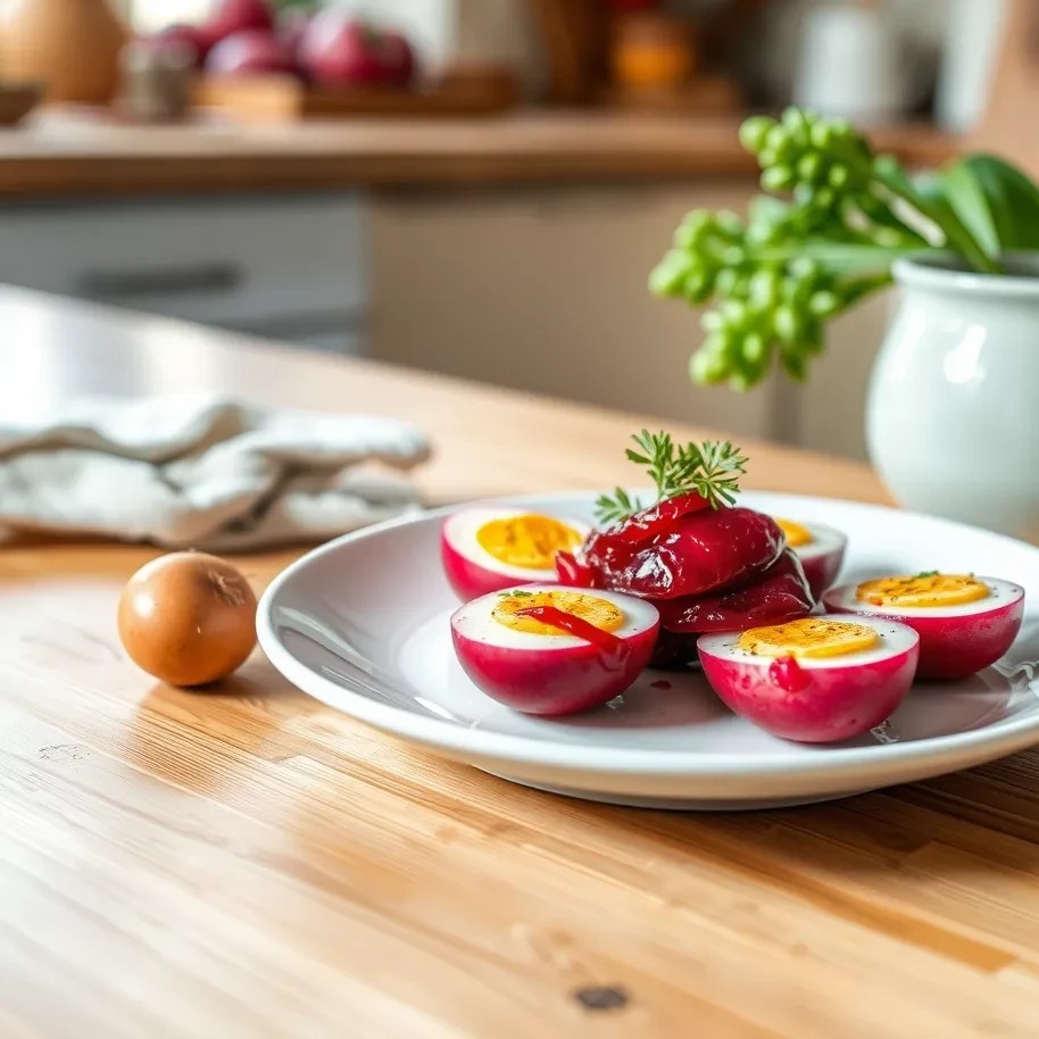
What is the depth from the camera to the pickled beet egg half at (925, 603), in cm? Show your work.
Opposite edges: (823, 606), (1023, 606)
Physical span parallel to the image plane: about 6.9 cm
Span in pixels = 1023 - 823 = 200 px
Focal length: about 1670 px
Distance from the camera = focal length * physical span / span in pixels = 1670 * 6.9 / 200 = 57.6 cm
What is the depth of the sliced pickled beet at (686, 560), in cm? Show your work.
Opposite edges: (592, 559), (785, 545)
Physical span parallel to the image plane: about 6.6 cm
Span in pixels = sqrt((785 - 592)^2 + (559 - 545)^2) = 194 px
Distance from the camera = focal length * physical span / span in pixels = 1670 * 6.6 / 194 = 56.8 cm
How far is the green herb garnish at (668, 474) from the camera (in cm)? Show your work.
Opposite edges: (599, 496), (744, 473)
Physical span parallel to the image plane: about 5.3 cm
Span in pixels = sqrt((744 - 599)^2 + (496 - 473)^2) = 147 px
Distance from the camera = focal length * physical span / span in pixels = 1670 * 5.3 / 147 = 60.2 cm
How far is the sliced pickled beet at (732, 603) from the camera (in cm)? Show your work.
Opposite edges: (662, 629), (802, 569)
Physical span parallel to the image plane: about 5.2 cm
Span in pixels = sqrt((802 - 662)^2 + (629 - 569)^2) = 152 px
Distance from the camera = focal length * physical span / span in pixels = 1670 * 5.2 / 152 = 57.1 cm
